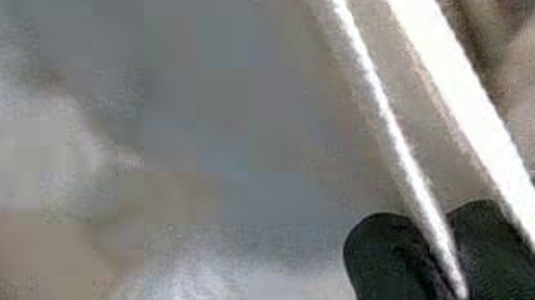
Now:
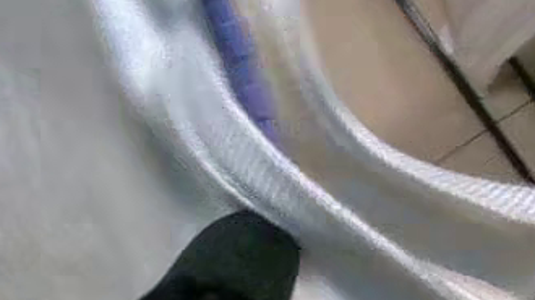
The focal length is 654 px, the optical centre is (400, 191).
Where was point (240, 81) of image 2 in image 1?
moved
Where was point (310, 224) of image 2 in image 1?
moved
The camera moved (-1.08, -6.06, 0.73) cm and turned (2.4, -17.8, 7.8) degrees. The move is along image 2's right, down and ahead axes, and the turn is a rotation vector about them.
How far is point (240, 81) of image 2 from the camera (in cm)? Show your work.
Same point in image 1: it moved, so can't triangulate
Depth by eye ~ 8.4 cm
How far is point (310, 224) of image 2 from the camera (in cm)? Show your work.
Same point in image 1: it moved, so can't triangulate
Depth by eye ~ 8.4 cm
